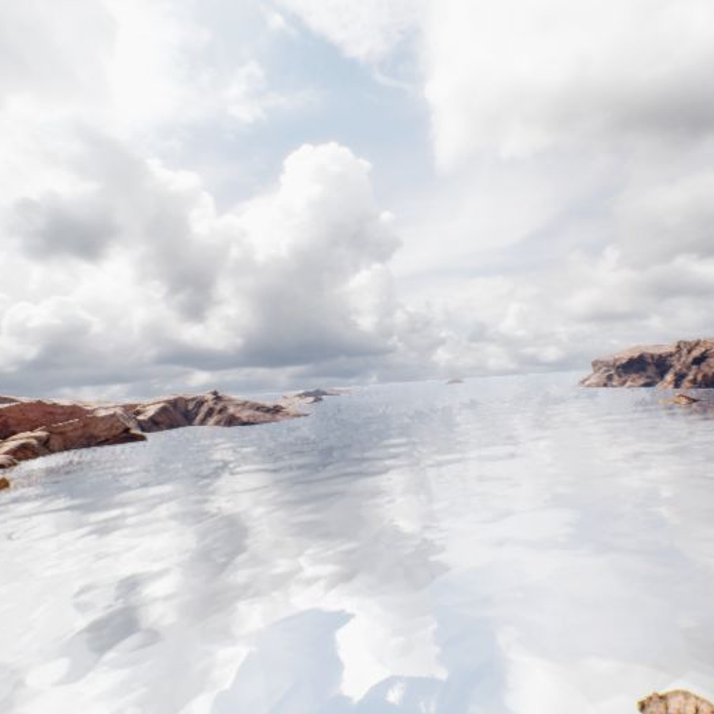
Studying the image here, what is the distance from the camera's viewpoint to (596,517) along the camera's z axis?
32.6m

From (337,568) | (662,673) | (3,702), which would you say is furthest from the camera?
(337,568)

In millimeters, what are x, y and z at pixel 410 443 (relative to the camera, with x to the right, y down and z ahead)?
(9080, 14991, 74145)

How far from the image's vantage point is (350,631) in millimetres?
20803

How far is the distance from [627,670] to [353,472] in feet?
132

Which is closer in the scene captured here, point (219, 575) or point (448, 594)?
point (448, 594)

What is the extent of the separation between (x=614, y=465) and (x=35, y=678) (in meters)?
50.6

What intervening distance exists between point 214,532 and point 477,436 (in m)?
50.7

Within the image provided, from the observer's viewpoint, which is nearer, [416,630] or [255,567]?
[416,630]

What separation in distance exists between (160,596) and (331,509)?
16.9 meters

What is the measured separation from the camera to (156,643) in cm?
2143

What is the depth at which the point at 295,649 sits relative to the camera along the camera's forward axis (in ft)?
65.1

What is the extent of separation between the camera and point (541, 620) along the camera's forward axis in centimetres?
2026

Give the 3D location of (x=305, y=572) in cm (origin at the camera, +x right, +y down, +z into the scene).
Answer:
(-316, 1359, 2764)

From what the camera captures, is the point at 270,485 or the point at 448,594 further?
the point at 270,485

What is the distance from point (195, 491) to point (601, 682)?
45692 millimetres

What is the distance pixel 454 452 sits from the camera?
6238 cm

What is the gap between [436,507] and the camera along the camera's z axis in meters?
38.2

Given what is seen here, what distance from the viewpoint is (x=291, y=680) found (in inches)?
703

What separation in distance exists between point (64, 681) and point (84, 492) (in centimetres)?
4308

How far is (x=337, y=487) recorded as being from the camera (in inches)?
1904

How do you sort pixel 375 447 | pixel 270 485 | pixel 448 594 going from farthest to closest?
pixel 375 447 > pixel 270 485 > pixel 448 594

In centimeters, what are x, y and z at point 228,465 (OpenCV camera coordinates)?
(-1931, 1675, 6734)
